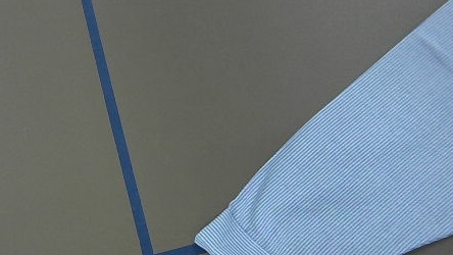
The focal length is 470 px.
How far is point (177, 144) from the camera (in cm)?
44.0
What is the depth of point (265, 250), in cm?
40.6
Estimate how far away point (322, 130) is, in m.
0.428
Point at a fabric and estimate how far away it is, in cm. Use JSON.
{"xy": [385, 174], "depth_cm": 41.5}
